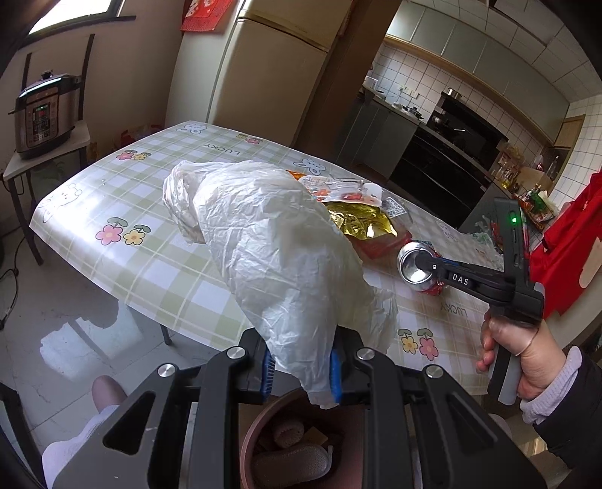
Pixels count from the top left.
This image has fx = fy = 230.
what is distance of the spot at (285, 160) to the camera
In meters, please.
0.569 m
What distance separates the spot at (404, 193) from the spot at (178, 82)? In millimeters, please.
2189 mm
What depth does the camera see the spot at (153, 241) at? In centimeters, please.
25.3 cm
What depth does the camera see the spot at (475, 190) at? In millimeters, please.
1711 mm
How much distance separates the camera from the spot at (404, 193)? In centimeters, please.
218.0 cm
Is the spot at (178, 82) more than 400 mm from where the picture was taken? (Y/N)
Y
